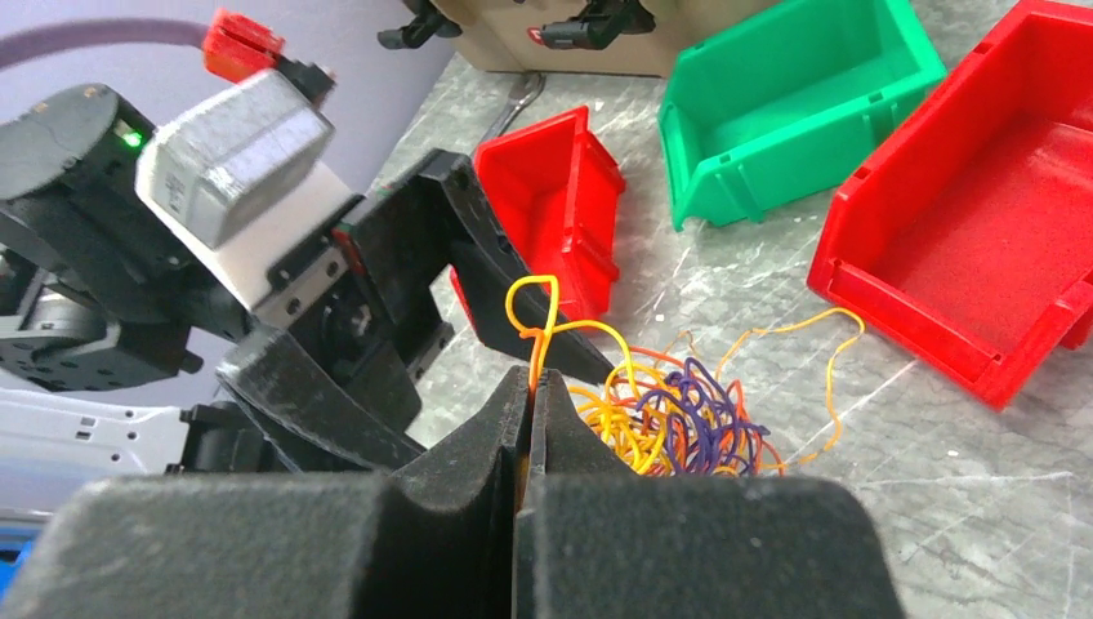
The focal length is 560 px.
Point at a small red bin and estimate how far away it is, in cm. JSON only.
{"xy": [552, 181], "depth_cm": 54.0}
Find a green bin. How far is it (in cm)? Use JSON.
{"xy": [794, 89], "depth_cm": 44.0}
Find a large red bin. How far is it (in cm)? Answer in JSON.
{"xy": [954, 252], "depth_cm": 33.4}
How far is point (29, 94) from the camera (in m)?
0.552
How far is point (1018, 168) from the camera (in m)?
0.332
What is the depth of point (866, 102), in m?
0.319
